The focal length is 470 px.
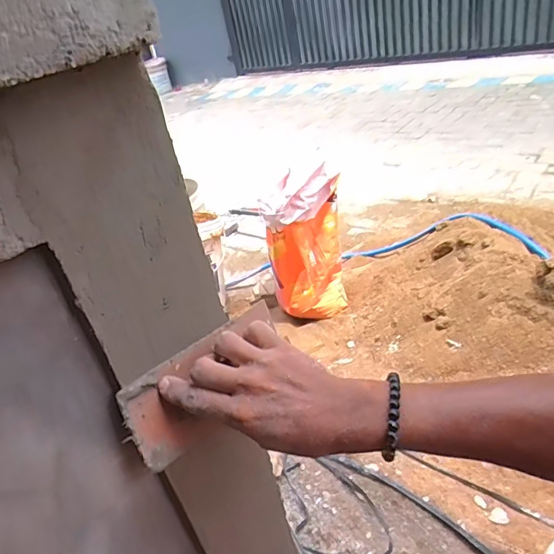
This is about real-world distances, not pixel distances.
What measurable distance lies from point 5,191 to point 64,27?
9.8cm

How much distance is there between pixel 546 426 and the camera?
0.315 metres

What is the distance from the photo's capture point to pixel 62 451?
359 millimetres

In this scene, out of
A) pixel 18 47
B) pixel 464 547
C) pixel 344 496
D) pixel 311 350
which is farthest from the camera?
pixel 311 350

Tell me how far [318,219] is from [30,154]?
3.692ft

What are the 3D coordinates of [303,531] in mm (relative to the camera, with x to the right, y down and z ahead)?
(47, 447, 836)

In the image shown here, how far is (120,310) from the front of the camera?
13.84 inches

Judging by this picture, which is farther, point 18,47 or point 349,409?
point 349,409

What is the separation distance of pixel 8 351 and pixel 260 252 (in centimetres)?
166.8

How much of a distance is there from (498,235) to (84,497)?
123.7 centimetres

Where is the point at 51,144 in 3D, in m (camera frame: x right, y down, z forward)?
(-0.137, -0.081, 0.288)

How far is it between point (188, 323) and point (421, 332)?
2.686ft

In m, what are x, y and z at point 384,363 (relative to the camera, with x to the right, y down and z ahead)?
(0.256, 0.206, 1.131)

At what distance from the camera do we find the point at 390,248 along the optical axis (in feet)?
5.615

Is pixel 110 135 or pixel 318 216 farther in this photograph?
pixel 318 216

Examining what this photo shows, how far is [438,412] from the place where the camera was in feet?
1.103

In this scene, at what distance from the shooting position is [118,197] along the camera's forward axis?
1.068 ft

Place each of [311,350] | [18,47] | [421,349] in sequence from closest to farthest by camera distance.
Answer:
1. [18,47]
2. [421,349]
3. [311,350]

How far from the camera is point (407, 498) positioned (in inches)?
32.27

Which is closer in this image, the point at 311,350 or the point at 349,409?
the point at 349,409

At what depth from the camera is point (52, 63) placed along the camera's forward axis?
255 millimetres

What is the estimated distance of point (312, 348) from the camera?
1327 mm

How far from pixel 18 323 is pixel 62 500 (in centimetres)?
15.3
